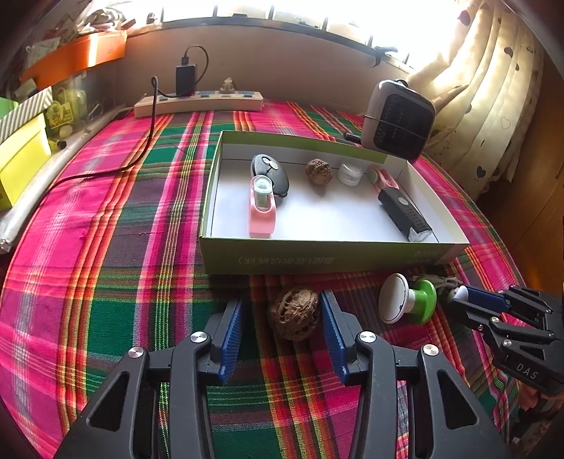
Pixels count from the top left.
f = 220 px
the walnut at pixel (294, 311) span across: 3 cm
